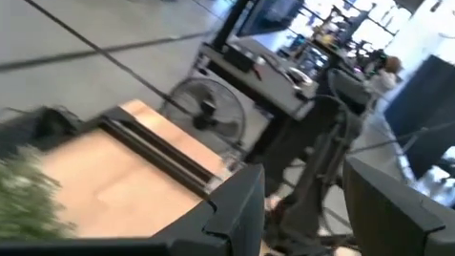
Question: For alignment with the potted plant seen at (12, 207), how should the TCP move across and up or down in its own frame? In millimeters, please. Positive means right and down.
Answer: -237, +111

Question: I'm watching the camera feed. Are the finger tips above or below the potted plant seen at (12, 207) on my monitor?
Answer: above

